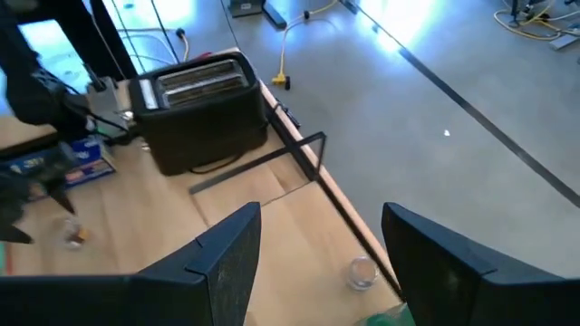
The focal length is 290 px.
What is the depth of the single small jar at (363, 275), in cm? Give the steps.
Actual span: about 4.6 cm
Edge pixels: (350, 263), (372, 284)
Span in the image = sqrt((372 - 350)^2 + (284 - 263)^2) = 30 px
Distance from the camera = focal length * actual span / span in the image = 290 * 4.6 / 30 = 44.5 cm
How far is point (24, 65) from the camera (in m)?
0.442
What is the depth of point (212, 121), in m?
0.512
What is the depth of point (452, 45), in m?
2.216
